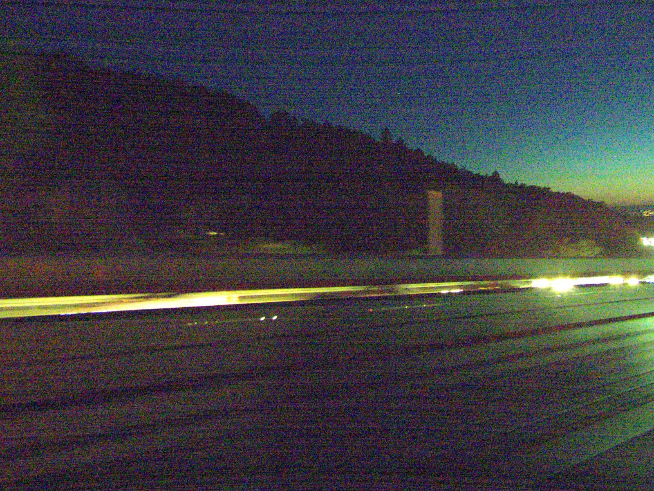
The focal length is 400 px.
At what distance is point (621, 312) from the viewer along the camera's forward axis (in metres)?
4.69

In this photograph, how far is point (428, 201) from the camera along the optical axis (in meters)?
55.9

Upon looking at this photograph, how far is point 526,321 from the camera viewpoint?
3780 millimetres

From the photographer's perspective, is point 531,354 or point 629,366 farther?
point 629,366

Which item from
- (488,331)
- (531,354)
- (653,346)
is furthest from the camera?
(653,346)

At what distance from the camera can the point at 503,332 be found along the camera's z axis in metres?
3.61

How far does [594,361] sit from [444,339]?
3265 mm

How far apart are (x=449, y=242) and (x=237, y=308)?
5853 centimetres

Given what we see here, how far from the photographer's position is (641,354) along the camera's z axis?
5678mm

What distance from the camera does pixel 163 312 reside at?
225cm

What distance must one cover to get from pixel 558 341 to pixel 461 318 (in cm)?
144

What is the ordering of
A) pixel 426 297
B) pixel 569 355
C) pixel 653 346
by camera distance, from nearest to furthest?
1. pixel 426 297
2. pixel 569 355
3. pixel 653 346

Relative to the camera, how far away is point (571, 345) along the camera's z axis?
14.0 ft

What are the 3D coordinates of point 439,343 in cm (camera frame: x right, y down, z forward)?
(90, 75, 321)

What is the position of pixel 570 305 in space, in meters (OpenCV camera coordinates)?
(2.52, 0.59, 4.11)

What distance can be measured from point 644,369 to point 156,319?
594cm

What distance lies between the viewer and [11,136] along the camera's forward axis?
28.6 meters

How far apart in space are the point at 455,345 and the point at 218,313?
2238 millimetres

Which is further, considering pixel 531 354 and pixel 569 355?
pixel 569 355

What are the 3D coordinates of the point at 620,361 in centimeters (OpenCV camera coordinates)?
(400, 151, 540)

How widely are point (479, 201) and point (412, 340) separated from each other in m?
61.6

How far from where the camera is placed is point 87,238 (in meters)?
73.6
